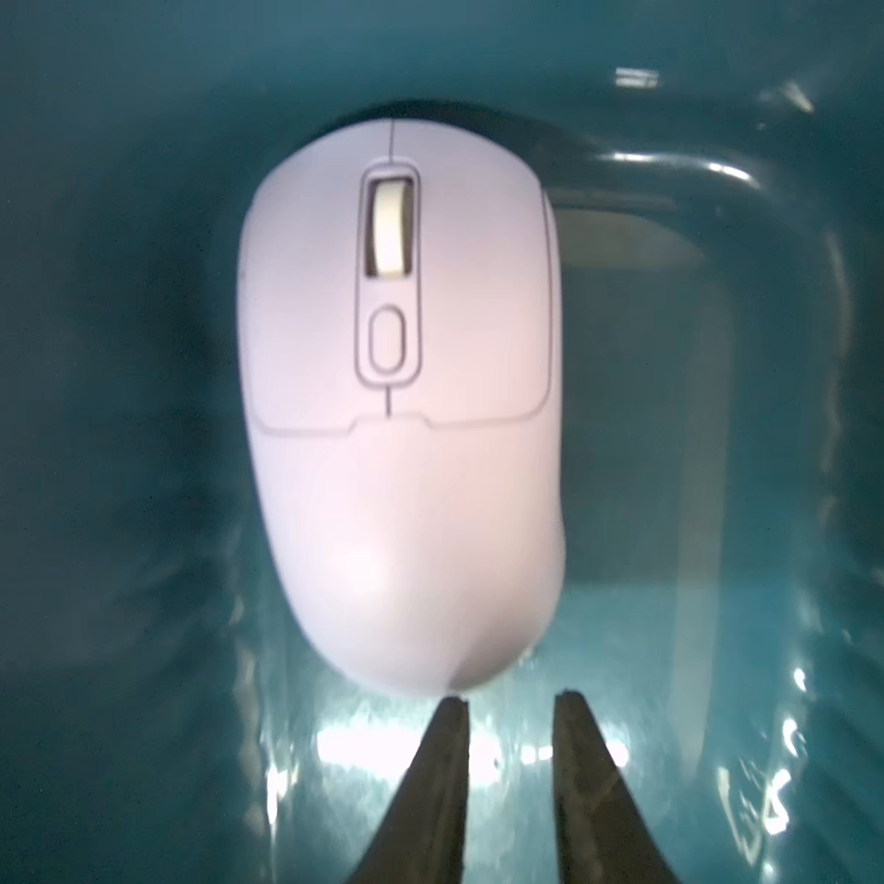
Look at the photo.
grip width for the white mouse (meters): 0.05
